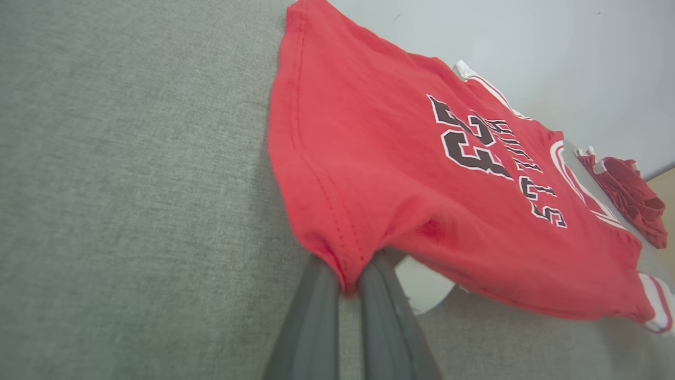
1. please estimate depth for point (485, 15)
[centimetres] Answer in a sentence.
The distance from the camera to point (485, 15) is 49.7 cm.
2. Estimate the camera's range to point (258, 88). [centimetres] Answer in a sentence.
Looking through the camera, point (258, 88) is about 16.6 cm away.
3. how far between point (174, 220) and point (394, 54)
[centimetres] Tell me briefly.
Straight-line distance, point (174, 220) to point (394, 54): 28.5 cm.
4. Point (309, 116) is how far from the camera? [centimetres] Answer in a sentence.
From the lens, point (309, 116) is about 16.3 cm away.
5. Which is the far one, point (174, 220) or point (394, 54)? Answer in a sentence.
Of point (174, 220) and point (394, 54), the more remote from the camera is point (394, 54).
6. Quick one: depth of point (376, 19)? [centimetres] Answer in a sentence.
The distance from the camera to point (376, 19) comes out to 49.3 cm.
